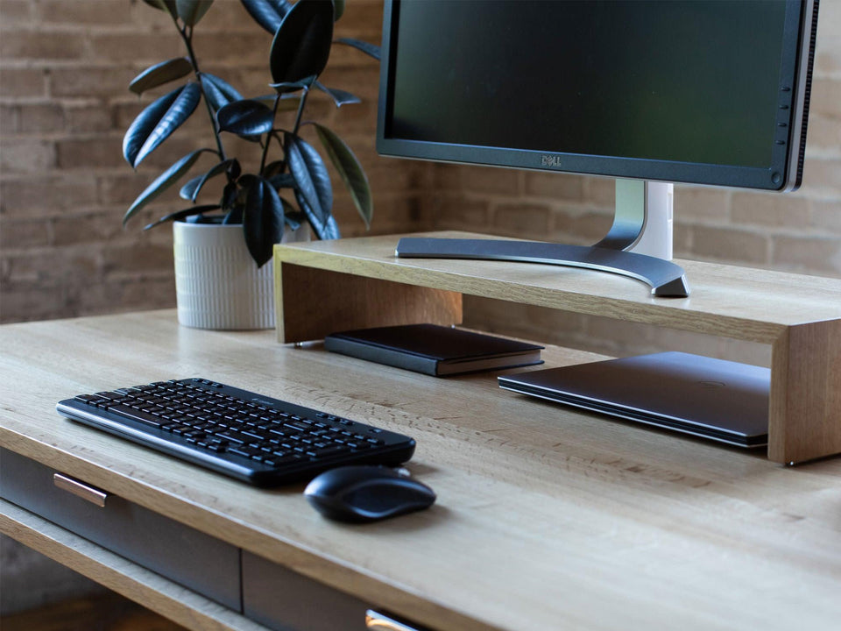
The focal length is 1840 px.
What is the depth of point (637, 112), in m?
1.74
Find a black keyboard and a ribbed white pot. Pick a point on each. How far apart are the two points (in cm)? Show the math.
Black keyboard: pixel (236, 429), depth ≈ 156.9 cm
Ribbed white pot: pixel (222, 278), depth ≈ 209.6 cm
Difference across the image ≈ 17.1 cm
Depth difference = 209.6 − 156.9 = 52.7 cm
Distance = √(difference across the image² + depth difference²) = √(17.1² + 52.7²) = 55.4 cm
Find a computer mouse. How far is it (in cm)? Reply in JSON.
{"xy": [367, 493], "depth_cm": 139.5}
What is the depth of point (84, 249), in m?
2.66
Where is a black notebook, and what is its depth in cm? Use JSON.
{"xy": [432, 349], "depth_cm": 191.6}
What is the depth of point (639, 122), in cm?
173.6
